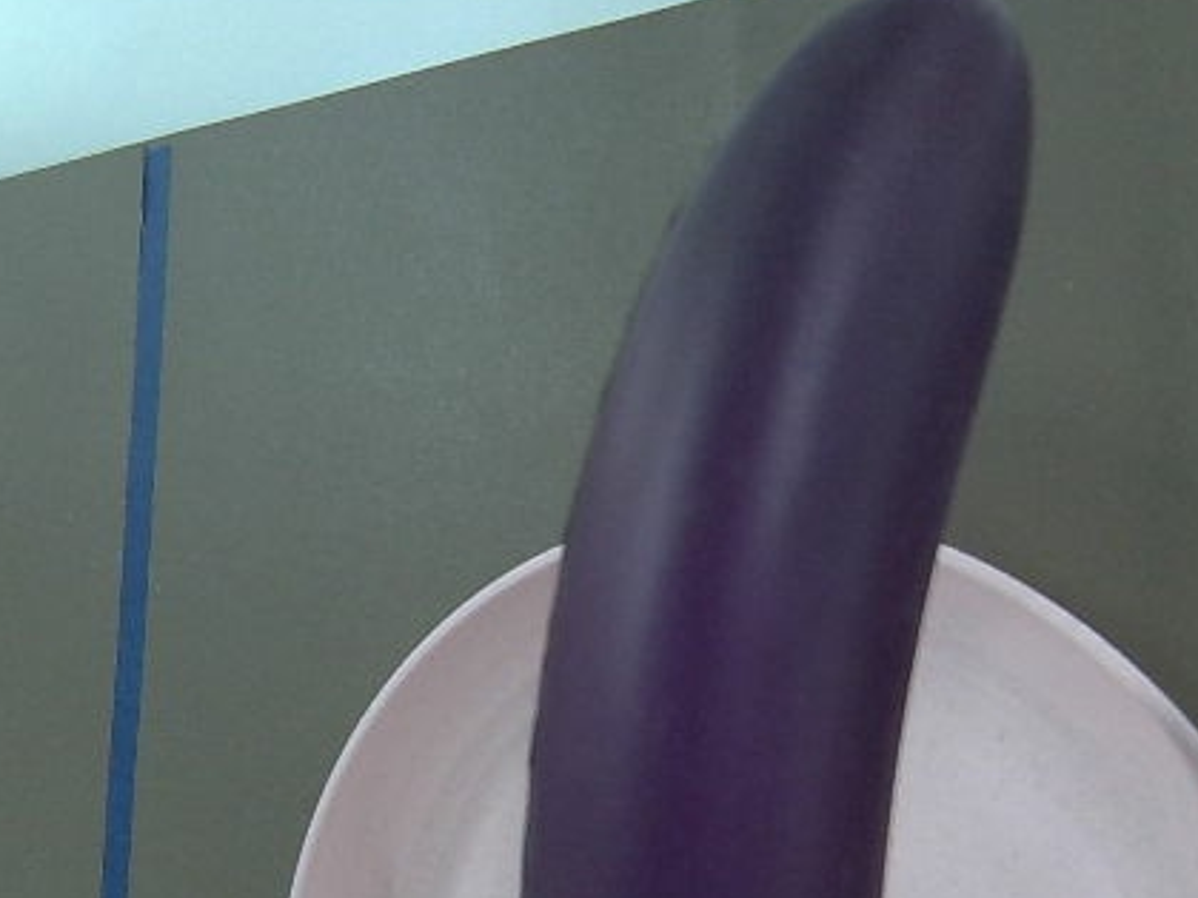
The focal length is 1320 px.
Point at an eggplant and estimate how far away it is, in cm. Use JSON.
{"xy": [780, 434], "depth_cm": 11.4}
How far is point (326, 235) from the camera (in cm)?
33.3
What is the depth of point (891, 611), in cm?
12.0
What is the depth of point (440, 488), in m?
0.311
